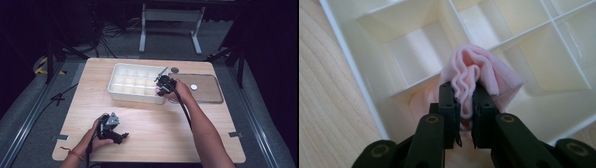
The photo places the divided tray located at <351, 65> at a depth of 2.7 in.
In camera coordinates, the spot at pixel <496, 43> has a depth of 6.1 in.
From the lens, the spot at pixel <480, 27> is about 6.1 in away.
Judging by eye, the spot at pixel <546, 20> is 4.5 in from the camera.
